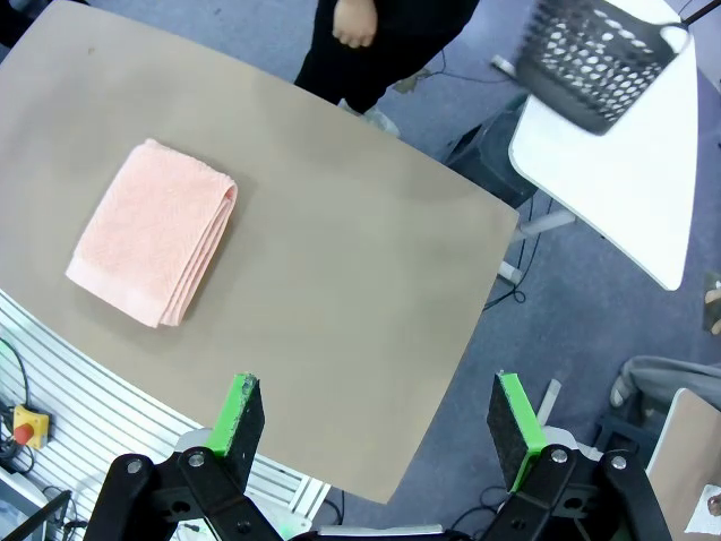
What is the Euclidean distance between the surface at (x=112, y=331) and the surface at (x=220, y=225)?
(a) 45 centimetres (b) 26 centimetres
b
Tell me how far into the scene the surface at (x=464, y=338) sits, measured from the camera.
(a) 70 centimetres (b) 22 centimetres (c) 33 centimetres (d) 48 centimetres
a
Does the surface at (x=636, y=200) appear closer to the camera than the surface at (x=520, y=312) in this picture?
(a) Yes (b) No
a
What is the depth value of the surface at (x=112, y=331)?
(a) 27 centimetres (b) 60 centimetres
b
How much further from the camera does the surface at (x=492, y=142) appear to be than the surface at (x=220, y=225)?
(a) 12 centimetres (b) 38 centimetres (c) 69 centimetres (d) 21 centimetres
c
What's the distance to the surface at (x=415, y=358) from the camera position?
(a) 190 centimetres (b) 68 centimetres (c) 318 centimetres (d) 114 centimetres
b
